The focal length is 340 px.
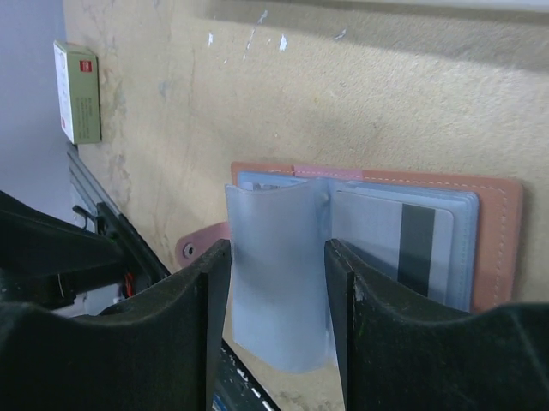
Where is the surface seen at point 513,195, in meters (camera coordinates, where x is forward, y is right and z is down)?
(0.104, 0.073, -0.005)

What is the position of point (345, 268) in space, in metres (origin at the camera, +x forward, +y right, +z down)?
(0.108, 0.021, 0.019)

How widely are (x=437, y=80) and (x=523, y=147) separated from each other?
0.037 meters

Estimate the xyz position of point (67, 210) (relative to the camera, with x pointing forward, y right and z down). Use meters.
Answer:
(0.650, -0.415, 0.000)

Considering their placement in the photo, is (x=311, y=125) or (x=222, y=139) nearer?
(x=311, y=125)

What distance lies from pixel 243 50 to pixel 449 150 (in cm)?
13.2

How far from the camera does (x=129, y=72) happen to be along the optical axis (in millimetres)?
332

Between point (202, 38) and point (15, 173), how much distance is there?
20.73 inches

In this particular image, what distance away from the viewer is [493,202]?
0.109m

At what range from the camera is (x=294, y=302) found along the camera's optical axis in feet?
0.511

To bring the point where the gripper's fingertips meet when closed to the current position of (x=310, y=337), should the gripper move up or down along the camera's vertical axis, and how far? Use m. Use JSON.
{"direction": "down", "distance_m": 0.046}

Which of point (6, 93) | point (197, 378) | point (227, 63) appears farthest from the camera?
point (6, 93)

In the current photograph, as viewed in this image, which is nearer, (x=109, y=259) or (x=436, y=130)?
(x=436, y=130)

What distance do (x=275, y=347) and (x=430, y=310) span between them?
0.349 ft

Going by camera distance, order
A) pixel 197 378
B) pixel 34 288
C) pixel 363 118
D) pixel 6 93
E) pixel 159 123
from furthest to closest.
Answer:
pixel 6 93 > pixel 34 288 > pixel 159 123 > pixel 363 118 > pixel 197 378

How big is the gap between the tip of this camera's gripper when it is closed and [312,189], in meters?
0.030

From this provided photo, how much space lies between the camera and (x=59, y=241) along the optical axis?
0.515 feet

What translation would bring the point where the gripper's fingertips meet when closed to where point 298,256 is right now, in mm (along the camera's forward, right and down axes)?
(2, 10, 5)

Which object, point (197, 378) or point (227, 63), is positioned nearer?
point (197, 378)

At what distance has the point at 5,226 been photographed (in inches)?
6.03

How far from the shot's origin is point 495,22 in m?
0.102

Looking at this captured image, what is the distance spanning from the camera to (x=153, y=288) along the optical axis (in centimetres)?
9.0

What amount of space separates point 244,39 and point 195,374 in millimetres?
175

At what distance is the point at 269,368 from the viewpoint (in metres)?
0.238

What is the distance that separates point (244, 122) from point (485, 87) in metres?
0.132

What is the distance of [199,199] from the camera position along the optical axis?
0.269m

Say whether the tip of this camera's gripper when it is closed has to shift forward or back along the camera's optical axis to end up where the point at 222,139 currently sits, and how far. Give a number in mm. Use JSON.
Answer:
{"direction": "forward", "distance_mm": 78}
